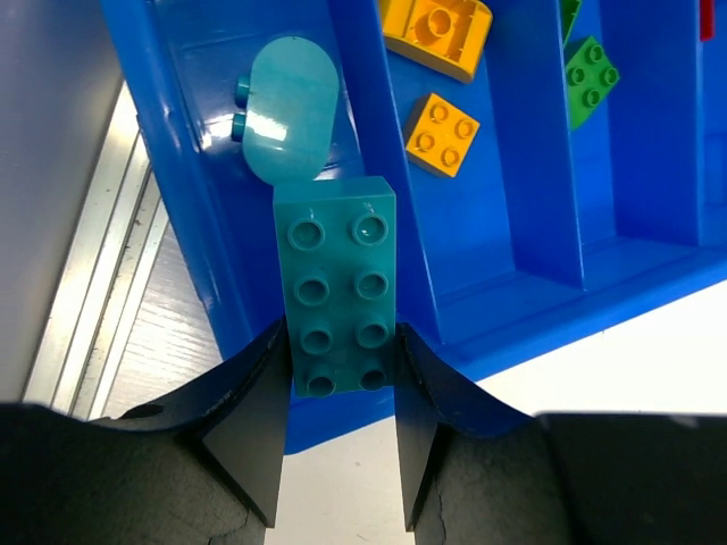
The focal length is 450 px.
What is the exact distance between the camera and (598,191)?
0.289 metres

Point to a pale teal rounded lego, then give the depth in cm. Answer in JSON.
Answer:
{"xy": [291, 107], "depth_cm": 19.1}

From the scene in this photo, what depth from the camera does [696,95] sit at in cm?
22.6

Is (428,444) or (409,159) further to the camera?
(409,159)

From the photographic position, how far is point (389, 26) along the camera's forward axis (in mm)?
208

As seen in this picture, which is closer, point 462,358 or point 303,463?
point 462,358

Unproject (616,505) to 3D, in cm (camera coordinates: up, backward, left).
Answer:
(-1.6, -3.0, -1.7)

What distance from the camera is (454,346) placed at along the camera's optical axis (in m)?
0.204

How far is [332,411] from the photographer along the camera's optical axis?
180 mm

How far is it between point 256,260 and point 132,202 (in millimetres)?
68

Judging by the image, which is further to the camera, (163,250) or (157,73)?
(163,250)

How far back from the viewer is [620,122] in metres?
0.272

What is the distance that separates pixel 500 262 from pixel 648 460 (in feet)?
0.827

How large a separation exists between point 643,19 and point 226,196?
0.243 meters

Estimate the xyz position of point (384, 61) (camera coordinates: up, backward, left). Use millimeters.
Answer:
(85, -176, -9)

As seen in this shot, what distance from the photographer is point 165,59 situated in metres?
0.138

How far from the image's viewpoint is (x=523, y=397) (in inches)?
12.29

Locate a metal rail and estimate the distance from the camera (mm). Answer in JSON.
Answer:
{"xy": [98, 285], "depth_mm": 225}

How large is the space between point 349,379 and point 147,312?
13.9cm
